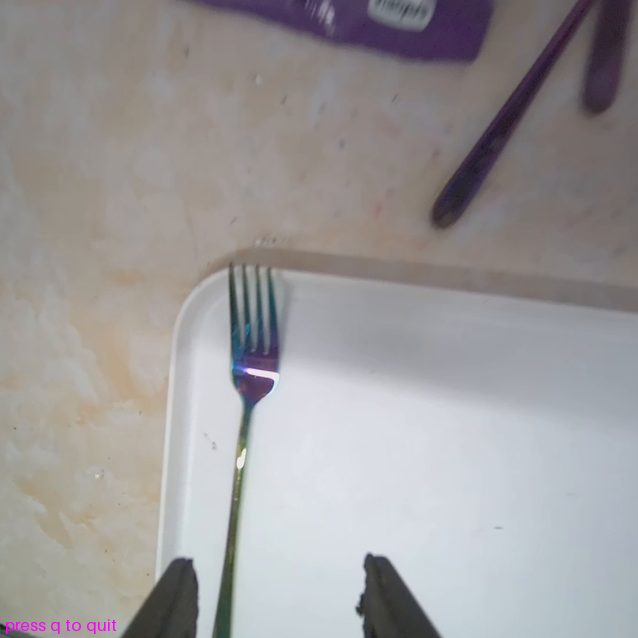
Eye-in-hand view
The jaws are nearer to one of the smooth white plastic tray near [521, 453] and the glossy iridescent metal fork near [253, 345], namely the glossy iridescent metal fork.
